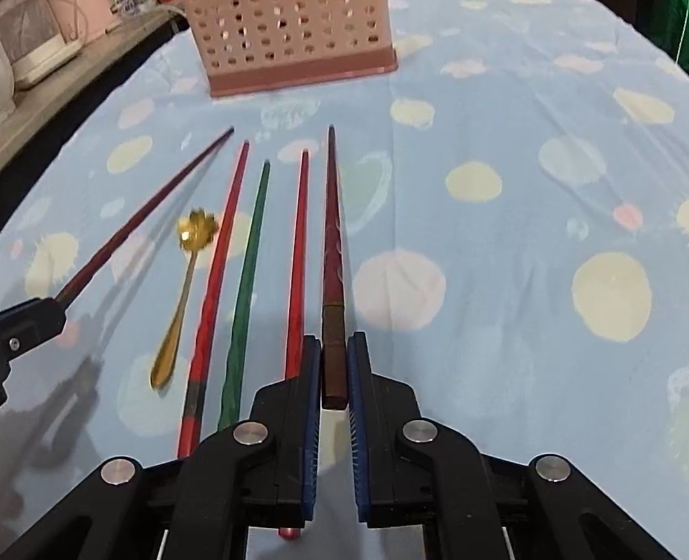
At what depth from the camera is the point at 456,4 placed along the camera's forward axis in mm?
455

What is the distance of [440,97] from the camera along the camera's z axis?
0.998 feet

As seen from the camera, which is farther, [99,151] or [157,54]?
[157,54]

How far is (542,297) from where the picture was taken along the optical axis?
185 millimetres

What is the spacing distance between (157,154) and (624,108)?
1.277ft

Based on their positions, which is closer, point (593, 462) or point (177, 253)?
point (593, 462)

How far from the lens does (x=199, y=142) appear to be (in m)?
0.331

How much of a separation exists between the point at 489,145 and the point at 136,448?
268 mm

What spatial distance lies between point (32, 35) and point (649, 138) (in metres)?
0.926

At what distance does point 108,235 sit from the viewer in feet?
0.913

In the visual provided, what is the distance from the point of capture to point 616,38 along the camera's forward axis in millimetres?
344

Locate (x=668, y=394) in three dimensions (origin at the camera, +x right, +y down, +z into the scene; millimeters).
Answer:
(138, 53, 141)

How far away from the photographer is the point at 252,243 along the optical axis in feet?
0.795

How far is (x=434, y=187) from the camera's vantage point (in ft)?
0.802

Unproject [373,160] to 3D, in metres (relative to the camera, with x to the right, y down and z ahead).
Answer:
(0.019, -0.078, 0.272)

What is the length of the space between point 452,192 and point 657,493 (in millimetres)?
191

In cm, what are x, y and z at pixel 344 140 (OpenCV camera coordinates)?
(0.0, -9.8, 29.1)

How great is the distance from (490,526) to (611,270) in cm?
17.4

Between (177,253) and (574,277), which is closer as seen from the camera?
(574,277)

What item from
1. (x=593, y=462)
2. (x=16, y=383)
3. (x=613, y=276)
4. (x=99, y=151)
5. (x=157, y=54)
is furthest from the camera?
(x=157, y=54)

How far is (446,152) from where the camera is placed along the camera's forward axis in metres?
0.262

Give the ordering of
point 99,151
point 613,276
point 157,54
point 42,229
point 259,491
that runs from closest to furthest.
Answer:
point 259,491 < point 613,276 < point 42,229 < point 99,151 < point 157,54

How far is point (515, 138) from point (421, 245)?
4.43 inches
